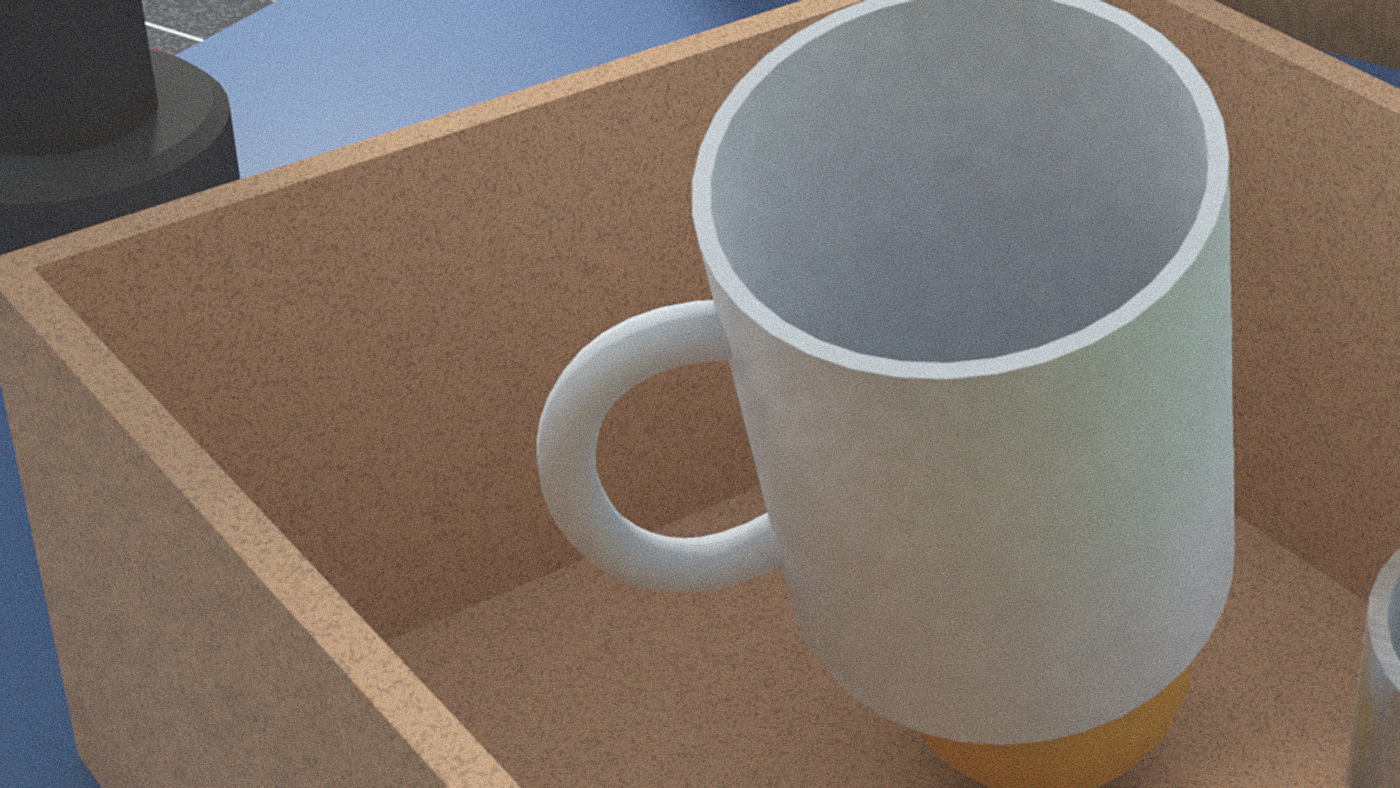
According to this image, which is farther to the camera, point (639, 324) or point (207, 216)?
point (207, 216)

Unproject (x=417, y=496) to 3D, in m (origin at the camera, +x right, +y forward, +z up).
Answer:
(-0.061, 0.566, -0.022)

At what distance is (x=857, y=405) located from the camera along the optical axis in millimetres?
403

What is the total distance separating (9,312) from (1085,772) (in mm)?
220

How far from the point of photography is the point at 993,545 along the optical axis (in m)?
0.426

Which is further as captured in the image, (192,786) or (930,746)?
(930,746)

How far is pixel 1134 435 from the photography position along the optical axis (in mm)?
414

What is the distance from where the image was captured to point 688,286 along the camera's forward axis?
0.584 metres

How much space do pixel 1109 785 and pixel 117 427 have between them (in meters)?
0.215

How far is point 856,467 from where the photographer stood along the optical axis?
418 mm

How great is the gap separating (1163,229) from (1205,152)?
0.141 ft

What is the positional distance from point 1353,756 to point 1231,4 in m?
0.494

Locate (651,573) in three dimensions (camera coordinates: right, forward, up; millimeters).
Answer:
(-9, 469, -32)

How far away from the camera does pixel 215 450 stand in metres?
0.530

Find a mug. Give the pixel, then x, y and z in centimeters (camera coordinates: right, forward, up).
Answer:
(950, 244), at (4.7, 49.1, 2.8)

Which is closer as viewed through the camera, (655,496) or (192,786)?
(192,786)

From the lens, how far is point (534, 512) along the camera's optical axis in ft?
1.928

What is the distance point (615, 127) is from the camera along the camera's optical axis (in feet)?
1.810
